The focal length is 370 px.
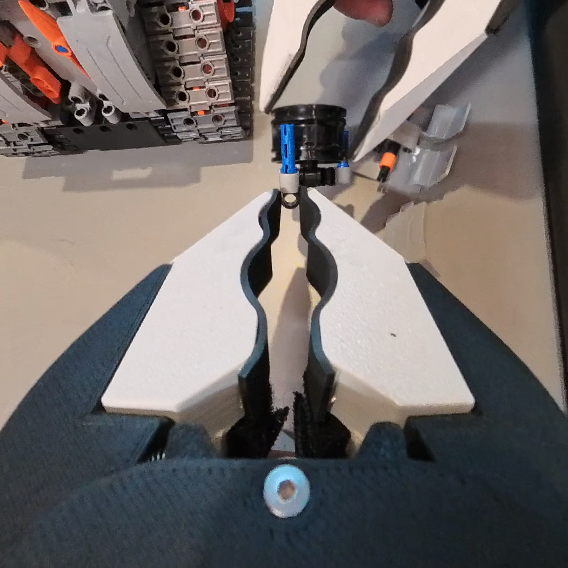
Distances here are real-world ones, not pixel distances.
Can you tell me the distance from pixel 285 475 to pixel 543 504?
0.116ft

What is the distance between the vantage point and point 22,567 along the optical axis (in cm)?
4.9

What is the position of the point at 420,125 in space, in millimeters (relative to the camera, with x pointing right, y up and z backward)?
(82, 98, -210)

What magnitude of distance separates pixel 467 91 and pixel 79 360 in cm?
24.2

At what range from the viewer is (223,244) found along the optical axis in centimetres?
10.1

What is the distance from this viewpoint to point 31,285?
22.7 centimetres

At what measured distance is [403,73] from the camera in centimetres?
12.5

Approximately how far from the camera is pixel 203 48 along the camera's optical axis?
0.562 ft

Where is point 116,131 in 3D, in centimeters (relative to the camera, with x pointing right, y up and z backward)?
(-9.6, 9.1, -20.6)

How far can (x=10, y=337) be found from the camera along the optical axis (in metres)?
0.222

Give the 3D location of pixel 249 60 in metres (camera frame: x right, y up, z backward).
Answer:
(-0.023, 0.153, -0.232)

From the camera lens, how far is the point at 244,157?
223 mm

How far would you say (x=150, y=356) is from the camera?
0.075 metres

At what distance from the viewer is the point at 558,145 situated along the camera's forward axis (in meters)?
0.185

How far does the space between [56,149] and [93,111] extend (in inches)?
1.64
